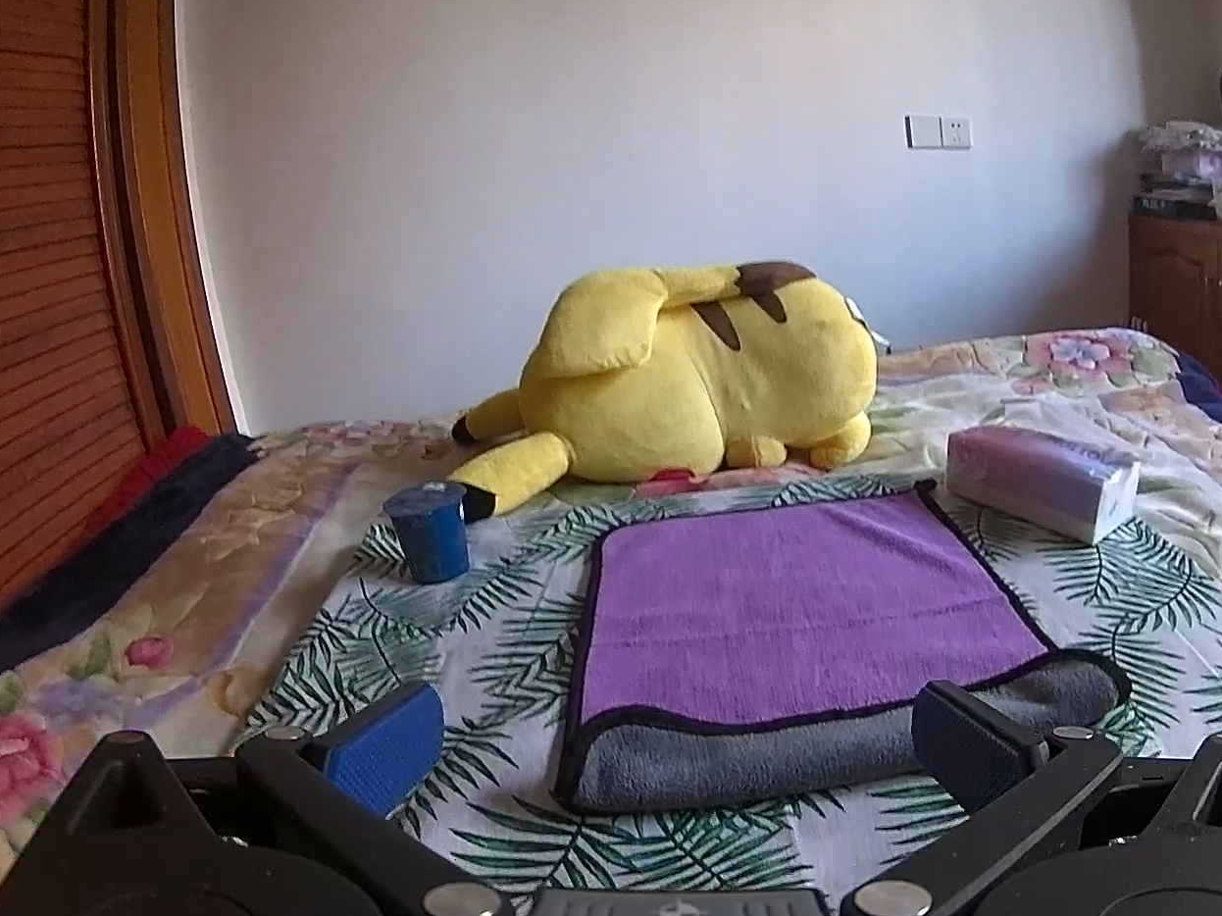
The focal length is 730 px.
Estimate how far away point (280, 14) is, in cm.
124.5
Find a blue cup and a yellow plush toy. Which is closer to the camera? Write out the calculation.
Blue cup: at (428, 514), depth ~ 50.1 cm
Yellow plush toy: at (651, 372), depth ~ 68.0 cm
Comparison: 50.1 < 68.0
Closer: blue cup
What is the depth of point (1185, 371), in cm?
87.9
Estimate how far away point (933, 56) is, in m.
1.384
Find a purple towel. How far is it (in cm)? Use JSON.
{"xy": [754, 655], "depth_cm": 40.6}
